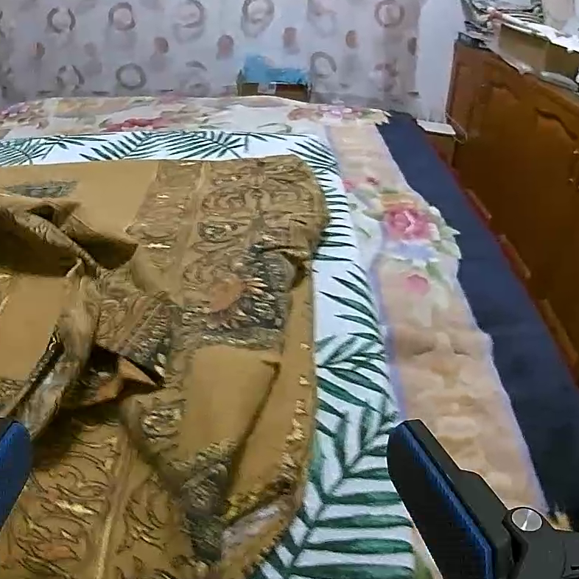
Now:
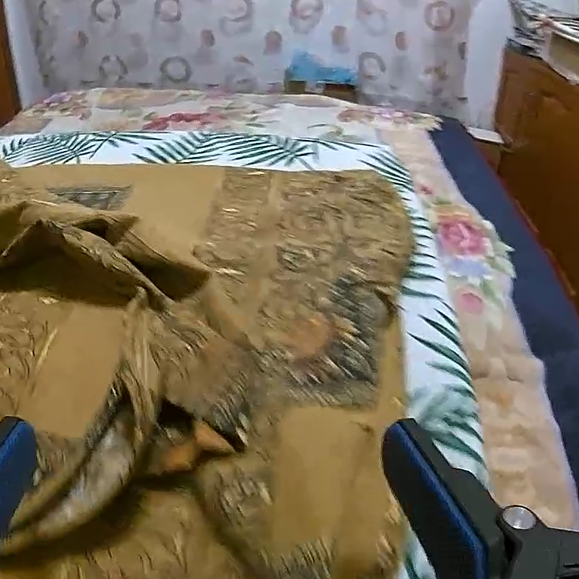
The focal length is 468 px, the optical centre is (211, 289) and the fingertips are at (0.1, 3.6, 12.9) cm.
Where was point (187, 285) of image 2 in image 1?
[120, 257]
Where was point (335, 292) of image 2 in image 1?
[249, 257]
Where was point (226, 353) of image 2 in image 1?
[148, 307]
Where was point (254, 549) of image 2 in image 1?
[167, 461]
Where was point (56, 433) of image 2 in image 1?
[6, 377]
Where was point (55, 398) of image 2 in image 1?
[6, 349]
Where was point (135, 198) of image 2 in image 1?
[79, 190]
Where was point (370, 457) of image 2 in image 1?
[274, 390]
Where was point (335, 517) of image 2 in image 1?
[237, 434]
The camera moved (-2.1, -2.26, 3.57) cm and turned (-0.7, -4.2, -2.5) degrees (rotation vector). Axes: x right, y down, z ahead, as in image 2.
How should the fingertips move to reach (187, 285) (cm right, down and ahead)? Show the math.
Same point in image 1: (120, 257)
Lens distortion: small
With the camera's turn undone = (120, 257) rotated by (0.7, 4.2, 2.5) degrees = (157, 248)
Disparity in y = 248 - 285 = -37 px
Pixels from centre = 248 - 289 = -41 px
Depth = (focal length * move down - pixels from centre * move ahead) / disparity = (468 * (-2.26) - (-41) * 3.57) / (-37) = (-1057.68 - (-146.37)) / (-37) = -911.31 / (-37) = 24.6 cm
Right of the camera = (x - centre x) * depth / focal length = (187 - 211) * 24.6 / 468 = -1.3 cm
Down from the camera = (y - centre y) * depth / focal length = (285 - 289) * 24.6 / 468 = -0.2 cm
From the fingertips = (right, down, depth) - fingertips = (-1.3, -0.2, 24.6) - (0.1, 3.6, 12.9) = (-1.4, -3.8, 11.7) cm
Would the fingertips close on that exact spot? no
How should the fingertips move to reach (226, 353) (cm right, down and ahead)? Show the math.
Same point in image 1: (148, 307)
Lens distortion: small
With the camera's turn undone = (148, 307) rotated by (0.7, 4.2, 2.5) degrees = (182, 299)
Disparity in y = 299 - 353 = -54 px
Pixels from centre = 299 - 289 = 10 px
Depth = (focal length * move down - pixels from centre * move ahead) / disparity = (468 * (-2.26) - 10 * 3.57) / (-54) = (-1057.68 - 35.7) / (-54) = -1093.38 / (-54) = 20.2 cm
Right of the camera = (x - centre x) * depth / focal length = (226 - 211) * 20.2 / 468 = 0.6 cm
Down from the camera = (y - centre y) * depth / focal length = (353 - 289) * 20.2 / 468 = 2.8 cm
From the fingertips = (right, down, depth) - fingertips = (0.6, 2.8, 20.2) - (0.1, 3.6, 12.9) = (0.5, -0.8, 7.3) cm
Would the fingertips close on that exact spot? no
